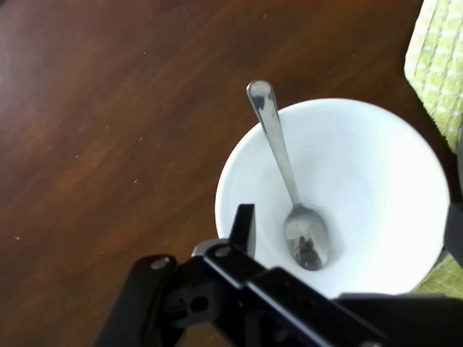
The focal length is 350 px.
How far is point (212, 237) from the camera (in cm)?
25.0
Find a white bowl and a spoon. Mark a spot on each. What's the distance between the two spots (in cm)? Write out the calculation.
White bowl: pixel (367, 167), depth ≈ 21.2 cm
Spoon: pixel (305, 230), depth ≈ 22.7 cm
Offset across the image ≈ 5.4 cm
Depth offset = 22.7 - 21.2 = 1.5 cm
Straight-line distance = √(offset across the image² + depth offset²) = √(5.4² + 1.5²) = 5.6 cm
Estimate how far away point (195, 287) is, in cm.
11.2
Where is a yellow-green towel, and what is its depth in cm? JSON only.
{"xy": [461, 25], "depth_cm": 19.4}
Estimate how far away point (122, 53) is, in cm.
22.7
